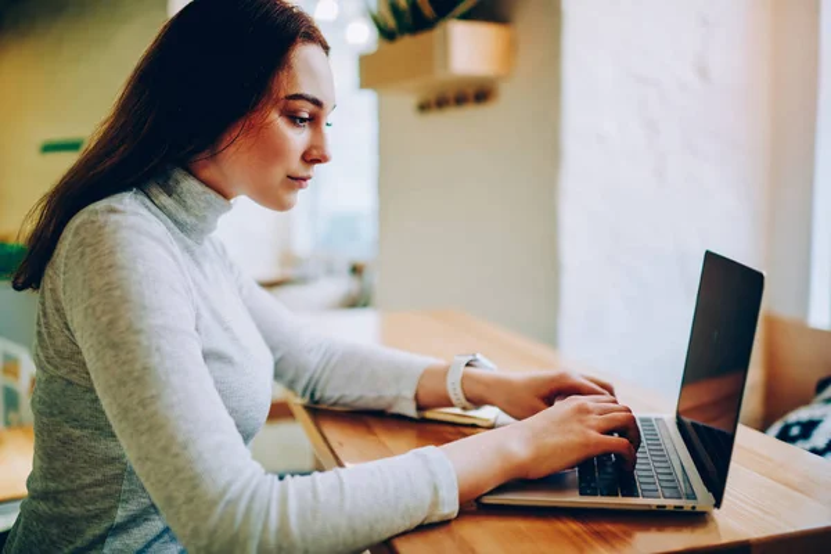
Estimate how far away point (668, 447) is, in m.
0.806
